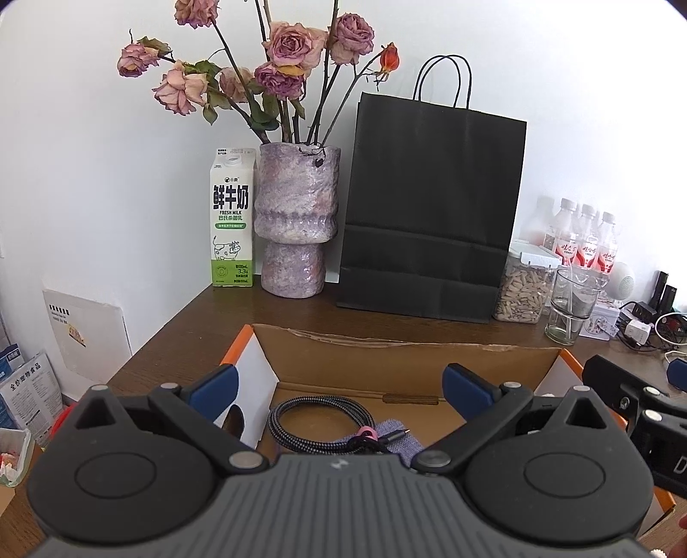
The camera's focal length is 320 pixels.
### Find the distance between the point at [379, 426] and the camera. (in cm)
Around 26.2 cm.

### Guess how far the point at [235, 55] is from the lens. (in cm)
Somewhere near 45.6 cm.

### If I drew a straight line from the point at [204, 395] to the point at [379, 426], how long would it be in cm?
Looks like 19.7 cm.

